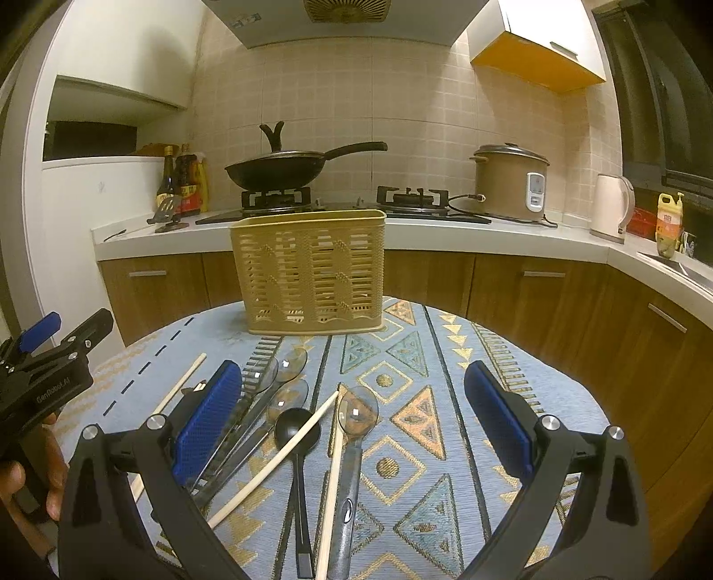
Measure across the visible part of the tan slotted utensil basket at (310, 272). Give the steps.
Real size ≈ 17.8 cm
Edge pixels: (238, 277), (383, 269)
Apparent size = √((383 − 238)² + (277 − 269)²) = 145 px
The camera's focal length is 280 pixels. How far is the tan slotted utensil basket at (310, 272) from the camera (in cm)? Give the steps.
Distance = focal length × real size ÷ apparent size = 280 × 17.8 ÷ 145 = 34.4 cm
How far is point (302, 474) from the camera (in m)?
0.17
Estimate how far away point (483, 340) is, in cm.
31.6
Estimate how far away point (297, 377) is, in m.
0.27
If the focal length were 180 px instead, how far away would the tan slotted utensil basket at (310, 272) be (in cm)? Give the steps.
Distance = focal length × real size ÷ apparent size = 180 × 17.8 ÷ 145 = 22.1 cm
